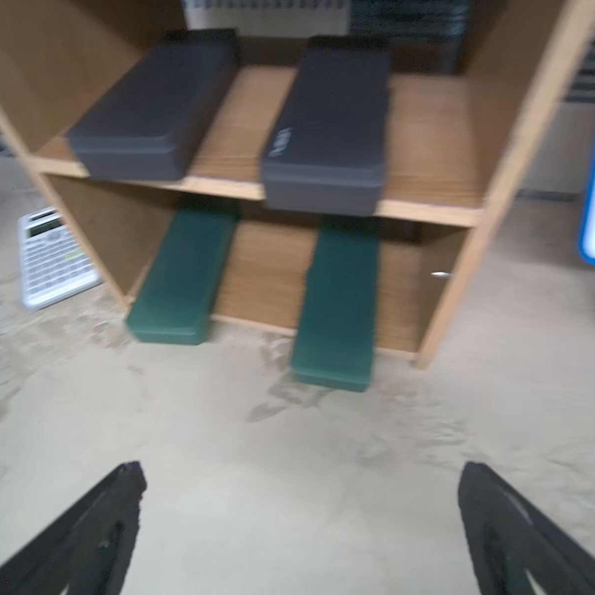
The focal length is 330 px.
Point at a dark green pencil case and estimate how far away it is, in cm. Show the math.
Location: (339, 303)
Opposite edges: (304, 296), (377, 306)
Span in pixels = sqrt((377 - 304)**2 + (306 - 296)**2) = 74 px
True span ~ 6.9 cm
Depth = focal length * true span / span in pixels = 330 * 6.9 / 74 = 30.8 cm
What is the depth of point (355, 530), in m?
0.244
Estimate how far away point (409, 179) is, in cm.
20.5
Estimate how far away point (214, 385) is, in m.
0.320
